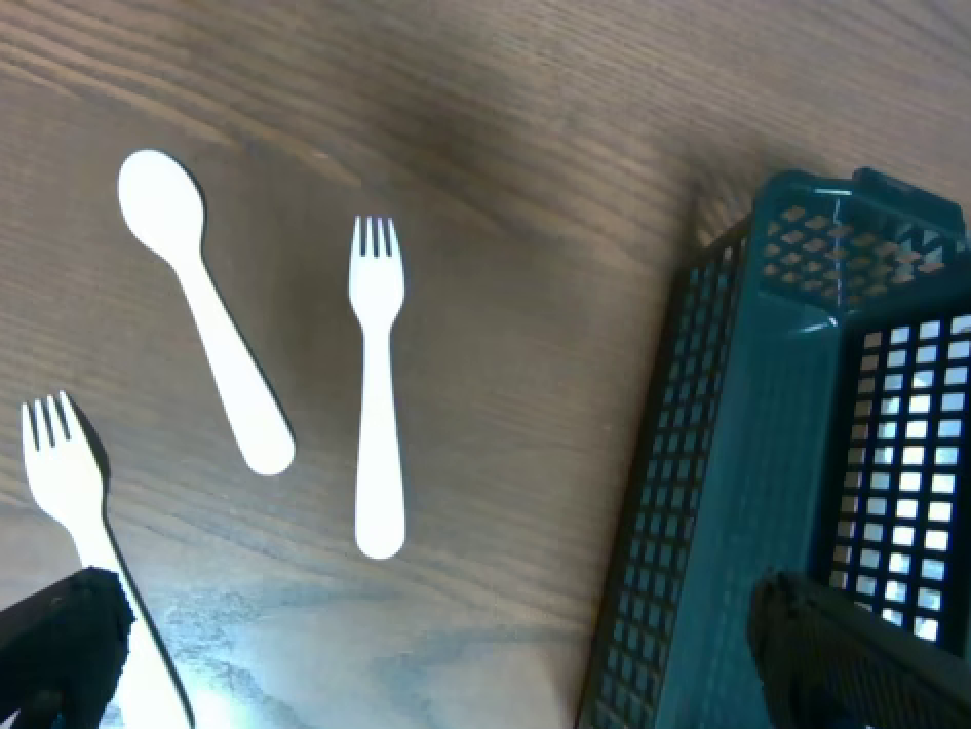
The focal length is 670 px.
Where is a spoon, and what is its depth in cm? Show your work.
Location: (161, 196)
Endpoints: (135, 152), (290, 462)
Apparent span = √((290 − 135)² + (462 − 152)²) = 347 px
Real span ≈ 16.0 cm
Distance = focal length × real span ÷ apparent span = 670 × 16.0 ÷ 347 = 30.9 cm
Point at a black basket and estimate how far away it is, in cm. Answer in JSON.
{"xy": [822, 450], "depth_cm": 34.8}
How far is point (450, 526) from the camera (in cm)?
31.0
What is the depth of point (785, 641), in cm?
8.3
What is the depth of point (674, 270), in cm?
35.1
